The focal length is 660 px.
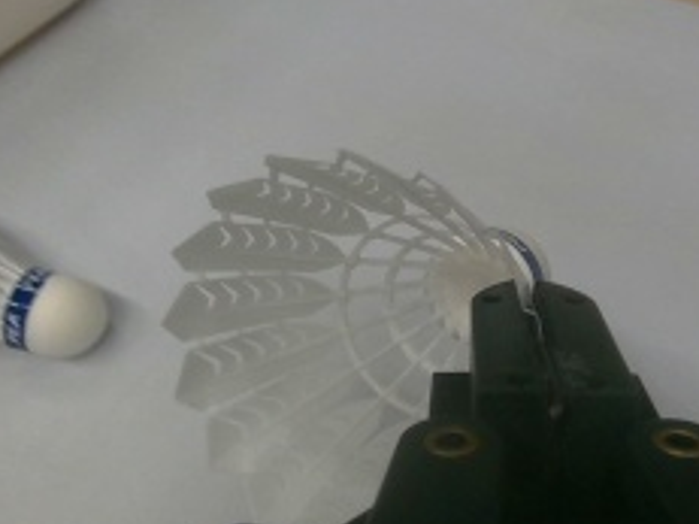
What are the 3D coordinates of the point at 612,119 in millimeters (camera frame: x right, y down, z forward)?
(107, -58, 258)

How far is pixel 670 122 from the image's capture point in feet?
0.828

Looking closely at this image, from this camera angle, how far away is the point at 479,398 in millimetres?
78

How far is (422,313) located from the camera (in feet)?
0.521

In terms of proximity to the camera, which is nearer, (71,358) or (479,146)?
(71,358)

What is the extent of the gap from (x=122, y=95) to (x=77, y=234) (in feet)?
0.245

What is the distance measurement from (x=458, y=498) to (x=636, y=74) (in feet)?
0.848

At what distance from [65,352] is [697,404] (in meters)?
0.195

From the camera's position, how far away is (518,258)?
0.505ft

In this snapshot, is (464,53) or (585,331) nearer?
(585,331)

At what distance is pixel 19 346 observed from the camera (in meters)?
0.214

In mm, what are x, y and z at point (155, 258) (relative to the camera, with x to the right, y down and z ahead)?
(-66, -1, 247)

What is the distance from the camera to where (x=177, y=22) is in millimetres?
330

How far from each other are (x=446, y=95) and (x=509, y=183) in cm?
5.5

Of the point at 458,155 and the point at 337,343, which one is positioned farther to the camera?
the point at 458,155

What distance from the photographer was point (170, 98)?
0.978 feet

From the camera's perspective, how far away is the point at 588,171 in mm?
244
